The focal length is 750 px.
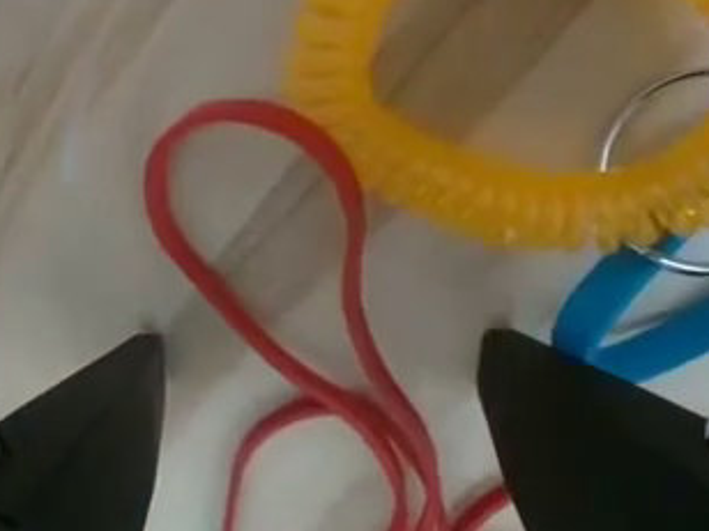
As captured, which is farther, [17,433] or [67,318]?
[67,318]

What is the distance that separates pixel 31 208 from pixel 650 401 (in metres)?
0.076

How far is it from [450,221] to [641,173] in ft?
0.069

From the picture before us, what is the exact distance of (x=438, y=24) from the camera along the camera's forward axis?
0.263 feet

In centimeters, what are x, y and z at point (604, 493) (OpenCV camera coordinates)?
(2.6, 2.4, 8.2)

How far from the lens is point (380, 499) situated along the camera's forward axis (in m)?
0.118

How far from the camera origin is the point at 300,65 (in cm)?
7.8

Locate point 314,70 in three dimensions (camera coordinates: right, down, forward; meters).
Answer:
(-0.004, -0.021, 0.079)

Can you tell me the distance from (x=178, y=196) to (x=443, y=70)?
0.035m

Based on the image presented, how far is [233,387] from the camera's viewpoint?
10.6cm

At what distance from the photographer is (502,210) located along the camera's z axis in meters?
0.083

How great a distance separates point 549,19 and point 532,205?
0.066 ft

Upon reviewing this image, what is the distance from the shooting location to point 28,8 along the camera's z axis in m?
0.077

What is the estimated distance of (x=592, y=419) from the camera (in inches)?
3.26

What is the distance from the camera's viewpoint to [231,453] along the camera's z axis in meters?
0.112

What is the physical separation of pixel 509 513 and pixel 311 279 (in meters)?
0.053

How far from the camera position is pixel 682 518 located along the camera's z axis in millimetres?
70

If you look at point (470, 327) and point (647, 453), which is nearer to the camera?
point (647, 453)

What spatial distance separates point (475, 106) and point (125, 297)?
51 mm

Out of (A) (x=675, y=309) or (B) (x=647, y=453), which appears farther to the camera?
(A) (x=675, y=309)

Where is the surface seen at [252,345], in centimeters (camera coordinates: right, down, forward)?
(-1.4, 1.1, 9.9)
